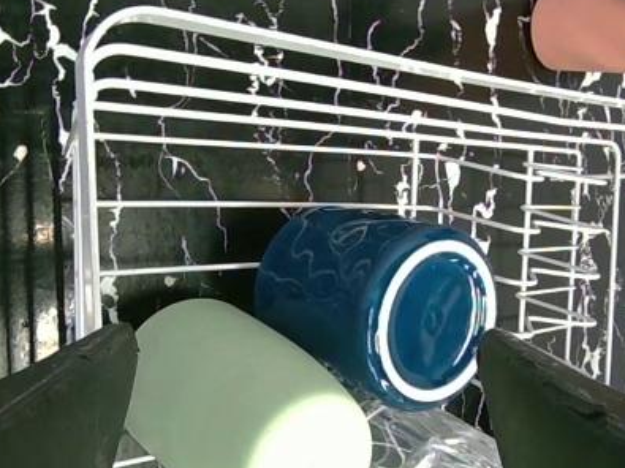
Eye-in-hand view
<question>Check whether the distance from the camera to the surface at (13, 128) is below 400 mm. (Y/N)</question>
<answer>Y</answer>
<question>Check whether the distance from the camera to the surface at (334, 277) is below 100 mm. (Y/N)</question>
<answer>N</answer>
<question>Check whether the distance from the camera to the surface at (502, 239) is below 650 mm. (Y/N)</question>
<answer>Y</answer>
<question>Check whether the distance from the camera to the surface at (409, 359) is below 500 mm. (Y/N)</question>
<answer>Y</answer>
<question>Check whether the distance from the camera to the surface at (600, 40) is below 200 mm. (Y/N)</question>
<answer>N</answer>
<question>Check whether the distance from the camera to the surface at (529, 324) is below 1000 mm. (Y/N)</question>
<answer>Y</answer>
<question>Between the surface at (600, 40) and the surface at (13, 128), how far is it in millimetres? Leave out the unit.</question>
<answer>364</answer>
